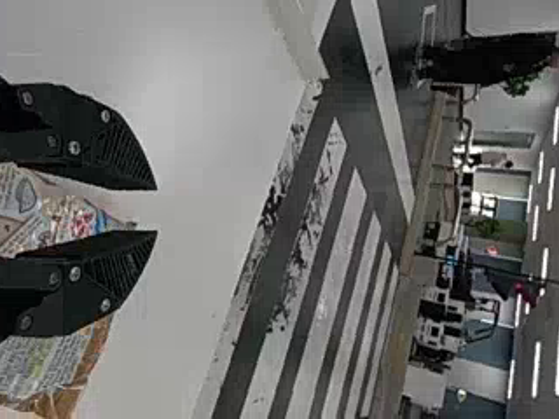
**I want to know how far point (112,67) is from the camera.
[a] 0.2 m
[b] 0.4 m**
b

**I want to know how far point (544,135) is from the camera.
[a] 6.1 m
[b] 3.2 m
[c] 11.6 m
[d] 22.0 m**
c

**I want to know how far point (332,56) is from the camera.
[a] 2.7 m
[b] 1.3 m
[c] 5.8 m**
a

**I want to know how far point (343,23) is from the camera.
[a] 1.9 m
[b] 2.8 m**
b

